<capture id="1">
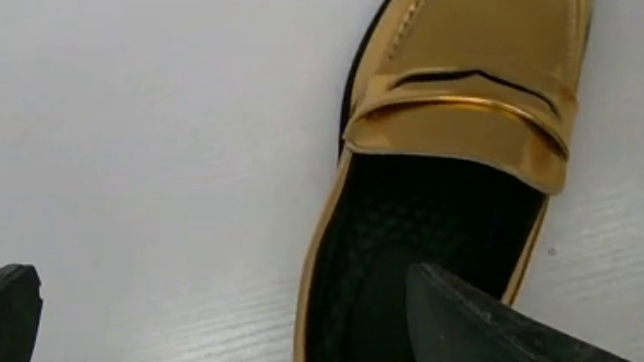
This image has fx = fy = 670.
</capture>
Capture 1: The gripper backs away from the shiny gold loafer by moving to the left.
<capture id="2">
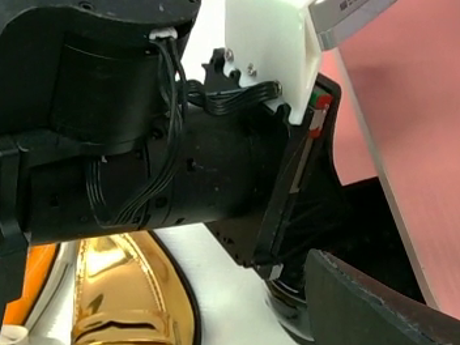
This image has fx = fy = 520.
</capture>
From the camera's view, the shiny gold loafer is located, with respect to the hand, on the left.
